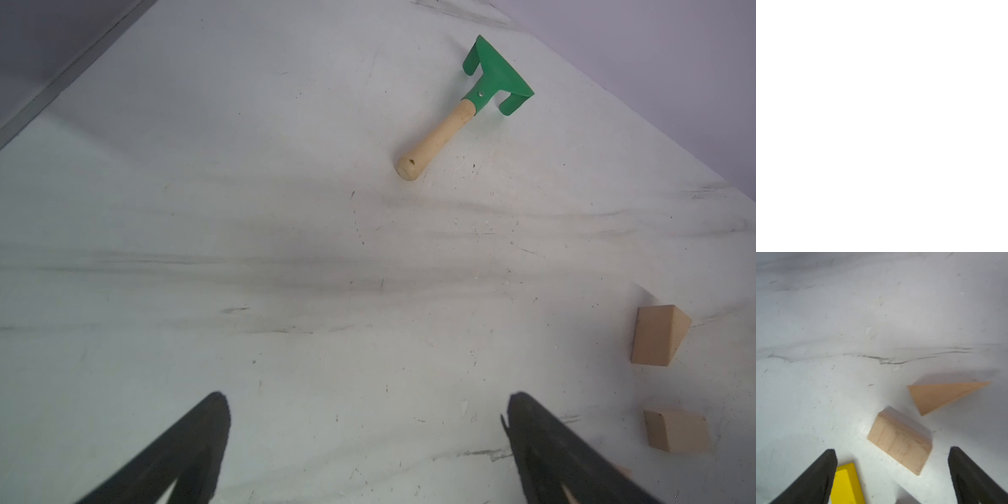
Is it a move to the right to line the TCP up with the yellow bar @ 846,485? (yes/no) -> no
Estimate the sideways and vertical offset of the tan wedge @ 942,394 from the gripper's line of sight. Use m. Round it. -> right by 0.04 m, up by 0.02 m
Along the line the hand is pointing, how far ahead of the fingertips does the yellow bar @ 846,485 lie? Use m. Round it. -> 0.02 m
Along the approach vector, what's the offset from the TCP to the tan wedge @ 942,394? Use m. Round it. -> 0.04 m
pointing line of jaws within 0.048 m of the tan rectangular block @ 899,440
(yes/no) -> yes
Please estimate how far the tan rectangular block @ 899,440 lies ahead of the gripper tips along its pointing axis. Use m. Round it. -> 0.04 m
